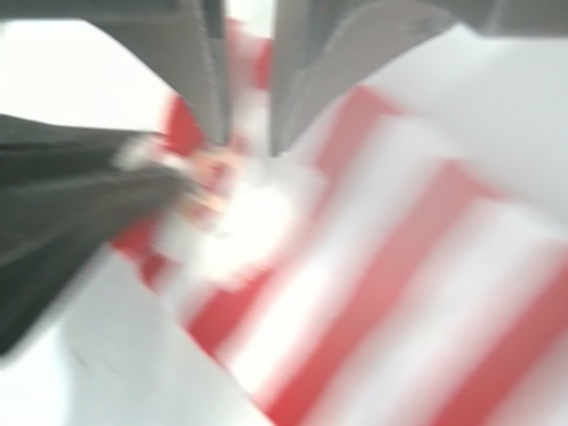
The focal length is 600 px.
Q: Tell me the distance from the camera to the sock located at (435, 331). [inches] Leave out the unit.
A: 5.6
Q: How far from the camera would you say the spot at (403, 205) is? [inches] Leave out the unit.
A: 5.9
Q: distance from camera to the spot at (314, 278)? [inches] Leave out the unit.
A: 6.2
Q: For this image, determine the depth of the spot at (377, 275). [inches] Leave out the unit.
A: 5.9
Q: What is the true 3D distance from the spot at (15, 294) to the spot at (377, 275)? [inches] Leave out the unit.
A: 3.6
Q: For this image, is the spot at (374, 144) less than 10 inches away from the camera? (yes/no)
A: yes
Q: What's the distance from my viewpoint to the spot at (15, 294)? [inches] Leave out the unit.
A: 5.6
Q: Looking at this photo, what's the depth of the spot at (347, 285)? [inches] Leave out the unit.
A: 6.1
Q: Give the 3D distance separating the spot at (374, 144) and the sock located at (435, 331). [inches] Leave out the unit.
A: 1.9
